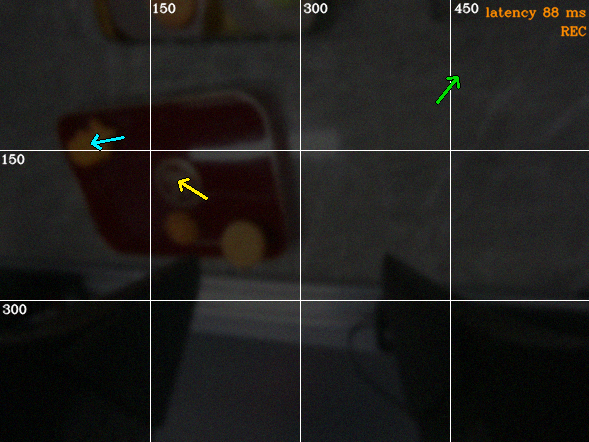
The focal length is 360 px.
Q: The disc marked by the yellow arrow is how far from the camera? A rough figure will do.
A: Roughly 38 centimeters
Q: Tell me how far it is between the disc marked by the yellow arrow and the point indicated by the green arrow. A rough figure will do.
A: Roughly 27 centimeters
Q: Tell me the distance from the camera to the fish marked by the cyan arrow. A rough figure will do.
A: Roughly 37 centimeters
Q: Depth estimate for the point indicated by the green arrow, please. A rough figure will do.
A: Roughly 27 centimeters
